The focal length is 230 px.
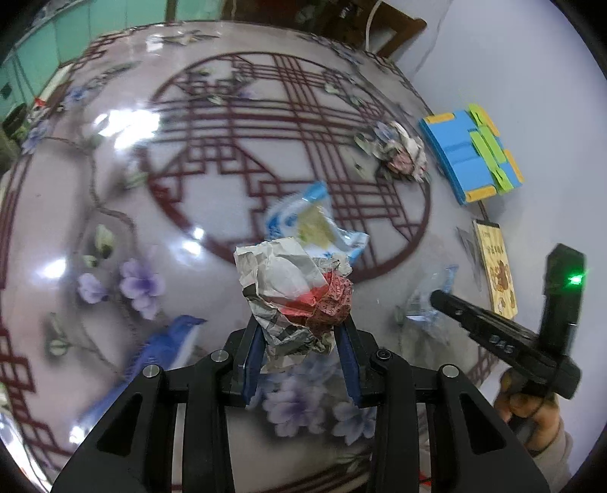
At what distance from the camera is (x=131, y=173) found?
0.178 metres

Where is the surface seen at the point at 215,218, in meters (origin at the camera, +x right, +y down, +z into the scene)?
(-0.074, -0.027, 0.197)

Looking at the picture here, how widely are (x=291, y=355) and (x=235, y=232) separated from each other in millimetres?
128

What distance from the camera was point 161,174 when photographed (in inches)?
7.46

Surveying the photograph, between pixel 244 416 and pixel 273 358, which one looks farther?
pixel 244 416

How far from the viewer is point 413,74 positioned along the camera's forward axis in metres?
0.509

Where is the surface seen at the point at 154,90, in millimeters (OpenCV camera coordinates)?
(-195, -215, 214)

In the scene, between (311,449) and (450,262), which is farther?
(450,262)

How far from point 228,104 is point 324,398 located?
0.344 meters

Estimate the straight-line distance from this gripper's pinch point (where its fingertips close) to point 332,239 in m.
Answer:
0.101

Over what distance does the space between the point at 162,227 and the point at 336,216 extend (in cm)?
17.2

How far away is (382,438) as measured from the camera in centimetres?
4.3

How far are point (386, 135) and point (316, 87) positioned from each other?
0.466 feet

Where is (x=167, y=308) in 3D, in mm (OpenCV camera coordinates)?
(-105, 47, 160)

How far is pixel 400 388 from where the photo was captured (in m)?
0.059

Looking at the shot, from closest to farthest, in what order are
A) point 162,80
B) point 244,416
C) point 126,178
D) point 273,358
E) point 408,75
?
point 273,358 → point 244,416 → point 126,178 → point 162,80 → point 408,75

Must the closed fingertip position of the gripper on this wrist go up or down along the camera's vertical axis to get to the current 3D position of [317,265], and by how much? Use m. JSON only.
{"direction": "up", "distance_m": 0.027}

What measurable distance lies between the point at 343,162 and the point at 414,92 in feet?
1.627

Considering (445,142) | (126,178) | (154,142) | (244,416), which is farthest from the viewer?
(445,142)

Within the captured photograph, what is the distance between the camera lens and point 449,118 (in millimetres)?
373

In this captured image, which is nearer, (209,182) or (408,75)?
(209,182)

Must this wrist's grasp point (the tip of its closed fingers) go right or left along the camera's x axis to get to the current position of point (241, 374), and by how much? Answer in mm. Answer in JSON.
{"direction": "left", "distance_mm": 19}

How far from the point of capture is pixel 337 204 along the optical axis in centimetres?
25.0

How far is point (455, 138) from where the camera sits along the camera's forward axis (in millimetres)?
367

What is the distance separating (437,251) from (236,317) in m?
0.279

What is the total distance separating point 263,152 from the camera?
0.780 ft

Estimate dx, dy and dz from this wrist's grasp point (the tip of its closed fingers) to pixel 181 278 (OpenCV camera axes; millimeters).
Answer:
(-96, -11, 41)
